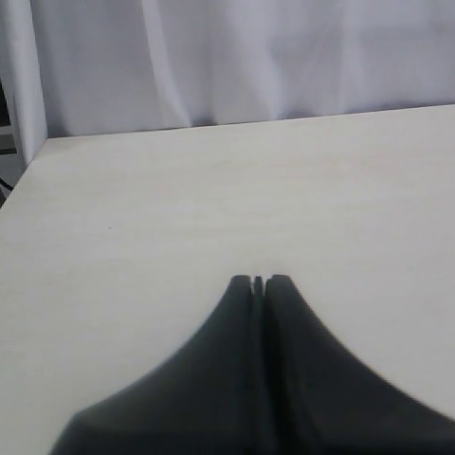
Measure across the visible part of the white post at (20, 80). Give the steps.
True size ≈ 5.2 cm
Edge pixels: (3, 84), (40, 76)
Size in pixels = √((40 - 3)² + (84 - 76)²) = 38 px
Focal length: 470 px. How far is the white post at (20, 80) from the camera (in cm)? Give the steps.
Distance from the camera = focal length × true size / size in pixels = 470 × 5.2 / 38 = 64.3 cm
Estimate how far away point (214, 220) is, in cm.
48.3
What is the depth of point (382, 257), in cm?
41.9
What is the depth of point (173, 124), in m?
0.671
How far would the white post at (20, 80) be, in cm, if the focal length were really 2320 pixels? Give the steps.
Distance from the camera = focal length × true size / size in pixels = 2320 × 5.2 / 38 = 317.5 cm
